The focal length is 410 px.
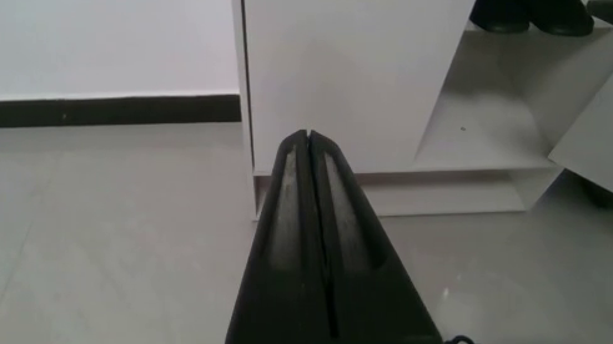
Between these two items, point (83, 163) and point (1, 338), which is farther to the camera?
point (83, 163)

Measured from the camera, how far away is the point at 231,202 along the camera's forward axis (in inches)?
25.77

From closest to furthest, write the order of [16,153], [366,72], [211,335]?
[366,72]
[211,335]
[16,153]

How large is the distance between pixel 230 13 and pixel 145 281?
41.5cm

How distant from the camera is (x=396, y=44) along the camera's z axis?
0.41 meters

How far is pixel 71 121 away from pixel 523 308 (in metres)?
0.79

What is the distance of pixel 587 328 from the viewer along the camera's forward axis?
0.59m

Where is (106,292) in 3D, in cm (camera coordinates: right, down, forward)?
(-28.1, 17.0, 55.0)

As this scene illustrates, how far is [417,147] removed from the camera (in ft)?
1.87

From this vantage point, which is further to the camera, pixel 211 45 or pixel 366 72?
pixel 211 45

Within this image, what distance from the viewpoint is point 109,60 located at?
63.3cm

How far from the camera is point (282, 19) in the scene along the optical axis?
1.215 feet

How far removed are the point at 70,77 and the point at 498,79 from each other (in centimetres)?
70.0

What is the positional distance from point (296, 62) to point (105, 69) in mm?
404

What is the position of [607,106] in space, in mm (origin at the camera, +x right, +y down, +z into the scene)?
(347, -76, 491)

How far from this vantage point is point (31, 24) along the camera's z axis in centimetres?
57.1

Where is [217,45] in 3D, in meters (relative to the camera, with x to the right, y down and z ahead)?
(-0.143, -0.203, 0.636)

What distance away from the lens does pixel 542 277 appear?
63.3 centimetres

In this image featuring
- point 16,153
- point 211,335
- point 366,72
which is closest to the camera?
point 366,72

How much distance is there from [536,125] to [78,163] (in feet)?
2.39

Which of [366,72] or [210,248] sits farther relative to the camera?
[210,248]

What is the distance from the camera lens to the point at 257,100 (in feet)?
1.45

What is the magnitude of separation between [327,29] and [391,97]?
119 mm
